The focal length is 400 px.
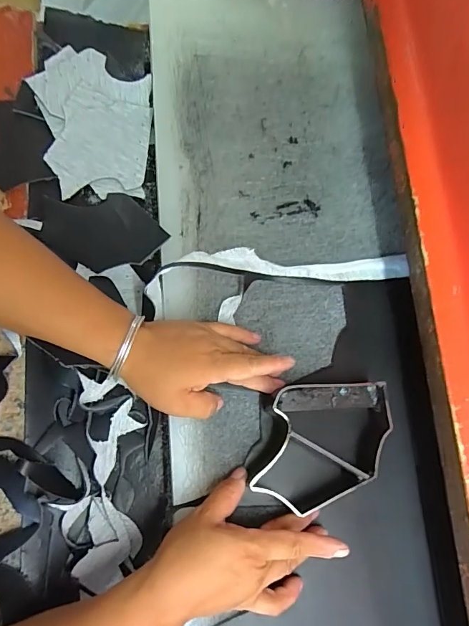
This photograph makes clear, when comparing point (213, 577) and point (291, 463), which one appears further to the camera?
point (291, 463)

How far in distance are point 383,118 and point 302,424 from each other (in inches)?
12.69

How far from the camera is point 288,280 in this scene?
43.0 centimetres

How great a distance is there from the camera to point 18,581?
0.305m

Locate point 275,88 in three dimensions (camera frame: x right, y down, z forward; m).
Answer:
(0.041, -0.247, 0.495)

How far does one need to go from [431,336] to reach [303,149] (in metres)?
0.246

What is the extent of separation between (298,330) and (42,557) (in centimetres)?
32.7

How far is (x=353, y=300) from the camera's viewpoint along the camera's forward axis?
44.0 centimetres

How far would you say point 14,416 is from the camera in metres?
0.349

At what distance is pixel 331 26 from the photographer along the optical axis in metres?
0.532

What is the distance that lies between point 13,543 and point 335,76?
1.962ft

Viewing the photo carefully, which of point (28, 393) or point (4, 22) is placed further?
point (4, 22)

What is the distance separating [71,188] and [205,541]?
381mm

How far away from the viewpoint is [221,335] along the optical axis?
37.6 cm

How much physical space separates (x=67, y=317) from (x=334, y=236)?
0.293 m

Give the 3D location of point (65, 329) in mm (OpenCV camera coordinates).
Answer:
(-139, 15, 312)

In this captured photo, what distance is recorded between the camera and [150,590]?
26.7 cm

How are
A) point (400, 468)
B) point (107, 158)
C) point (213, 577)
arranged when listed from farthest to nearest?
point (107, 158) → point (400, 468) → point (213, 577)

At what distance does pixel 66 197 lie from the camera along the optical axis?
43.8 centimetres

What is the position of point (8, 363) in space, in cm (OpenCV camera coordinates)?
(-21.9, 5.0, 35.9)

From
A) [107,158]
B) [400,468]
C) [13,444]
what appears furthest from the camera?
[107,158]

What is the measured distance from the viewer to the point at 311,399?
1.232 feet

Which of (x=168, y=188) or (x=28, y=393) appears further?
(x=168, y=188)
